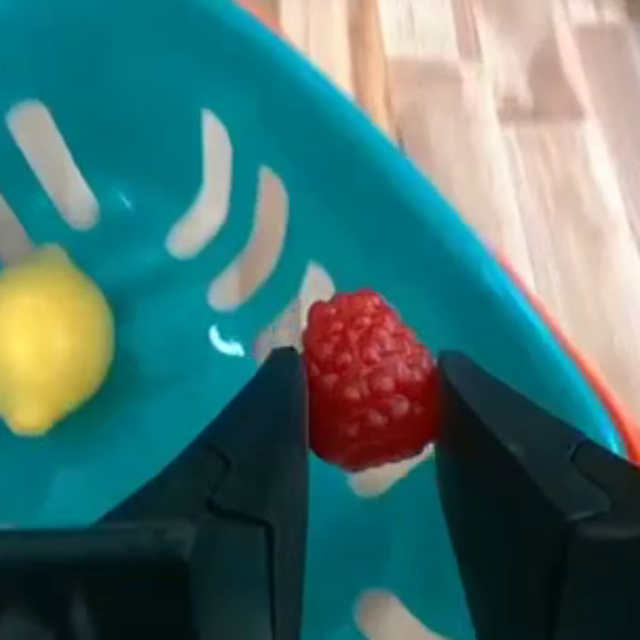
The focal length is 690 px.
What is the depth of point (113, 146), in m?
0.24
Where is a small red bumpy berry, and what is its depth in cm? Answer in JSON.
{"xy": [368, 377], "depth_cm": 10.0}
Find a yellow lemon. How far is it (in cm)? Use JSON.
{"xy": [36, 343], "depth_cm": 19.9}
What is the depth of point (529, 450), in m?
0.07
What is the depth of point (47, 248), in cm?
24.6
